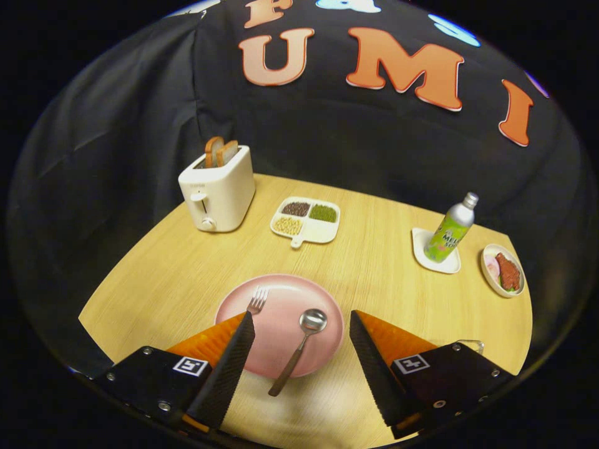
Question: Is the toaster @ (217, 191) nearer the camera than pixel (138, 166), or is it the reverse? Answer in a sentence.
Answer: The toaster @ (217, 191) is closer to the camera.

